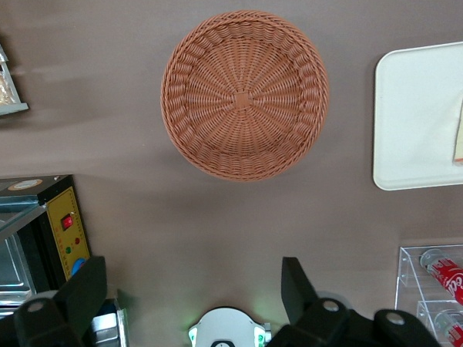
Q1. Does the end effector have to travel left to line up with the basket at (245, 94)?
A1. no

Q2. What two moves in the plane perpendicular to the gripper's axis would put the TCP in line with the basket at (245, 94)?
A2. right: 6.4 cm, up: 11.8 cm

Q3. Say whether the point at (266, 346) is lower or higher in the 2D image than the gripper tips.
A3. lower

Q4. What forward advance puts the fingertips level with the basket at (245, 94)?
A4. 41.9 cm

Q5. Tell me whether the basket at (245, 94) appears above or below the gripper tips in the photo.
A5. above

